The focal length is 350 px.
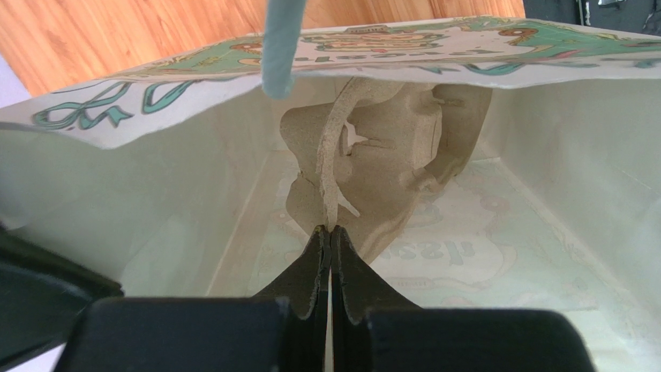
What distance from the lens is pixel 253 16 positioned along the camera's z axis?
37.1cm

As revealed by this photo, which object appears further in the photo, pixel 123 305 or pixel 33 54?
pixel 33 54

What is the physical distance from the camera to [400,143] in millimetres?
175

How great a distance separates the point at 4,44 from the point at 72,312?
68.0cm

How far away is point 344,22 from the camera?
33.8 centimetres

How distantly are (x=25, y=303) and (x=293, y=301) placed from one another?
0.060 m

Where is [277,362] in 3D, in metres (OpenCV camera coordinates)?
(-0.005, 0.016, 0.032)

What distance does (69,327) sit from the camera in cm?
8.8

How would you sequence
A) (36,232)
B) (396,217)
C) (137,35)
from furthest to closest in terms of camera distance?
(137,35)
(396,217)
(36,232)

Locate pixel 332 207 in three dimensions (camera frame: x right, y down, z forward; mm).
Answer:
(1, 8, 136)

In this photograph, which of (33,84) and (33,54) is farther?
(33,84)

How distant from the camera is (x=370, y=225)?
175mm

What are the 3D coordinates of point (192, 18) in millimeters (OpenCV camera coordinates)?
(-158, -192, 400)

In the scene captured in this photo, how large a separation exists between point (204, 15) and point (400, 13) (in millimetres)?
221

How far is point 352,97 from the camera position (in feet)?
0.410

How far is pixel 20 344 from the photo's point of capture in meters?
0.080

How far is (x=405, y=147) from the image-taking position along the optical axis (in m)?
0.176

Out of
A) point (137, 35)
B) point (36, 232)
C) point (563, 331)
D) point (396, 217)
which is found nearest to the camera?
point (563, 331)

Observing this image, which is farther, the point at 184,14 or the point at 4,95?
the point at 4,95

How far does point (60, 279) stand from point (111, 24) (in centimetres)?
48.3

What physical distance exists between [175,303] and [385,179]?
156 mm

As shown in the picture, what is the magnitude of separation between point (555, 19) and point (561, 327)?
1.085ft

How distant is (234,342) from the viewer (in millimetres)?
31
